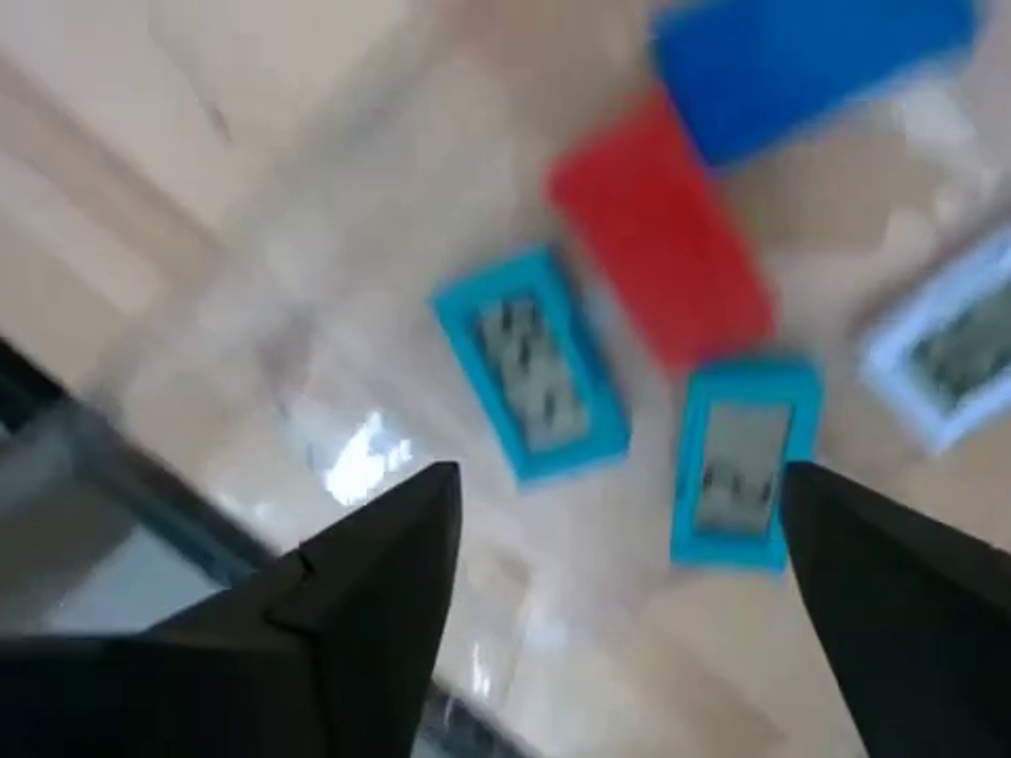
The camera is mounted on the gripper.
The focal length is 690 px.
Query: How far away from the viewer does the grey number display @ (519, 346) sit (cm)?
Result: 18.9 centimetres.
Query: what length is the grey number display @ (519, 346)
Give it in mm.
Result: 44 millimetres.
